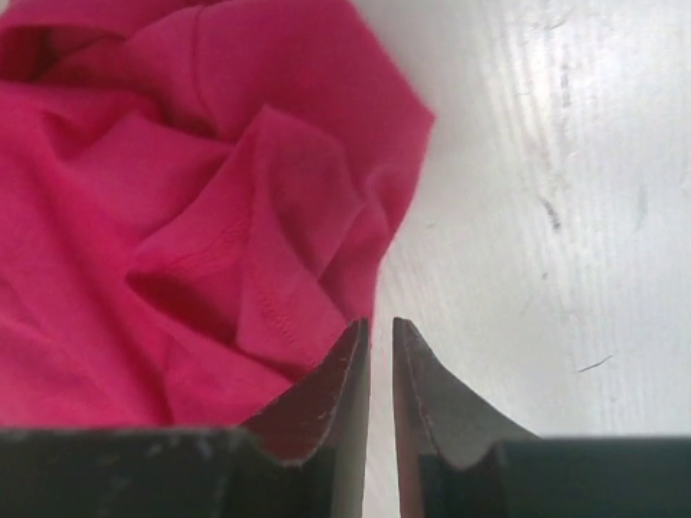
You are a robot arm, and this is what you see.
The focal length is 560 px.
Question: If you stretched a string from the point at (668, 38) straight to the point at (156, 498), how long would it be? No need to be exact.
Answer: ~18 centimetres

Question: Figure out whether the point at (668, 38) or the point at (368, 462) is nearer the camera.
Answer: the point at (668, 38)

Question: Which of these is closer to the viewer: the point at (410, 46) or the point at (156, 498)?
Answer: the point at (156, 498)

